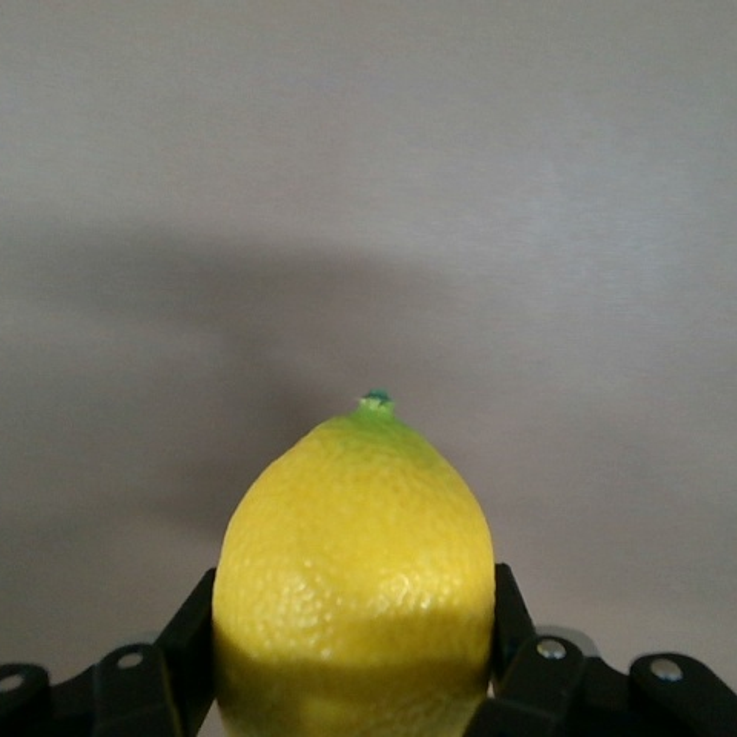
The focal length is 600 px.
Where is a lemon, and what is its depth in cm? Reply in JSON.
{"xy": [355, 582], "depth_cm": 10.8}
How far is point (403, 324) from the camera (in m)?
0.253
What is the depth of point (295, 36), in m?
0.234
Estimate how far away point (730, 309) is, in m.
0.248
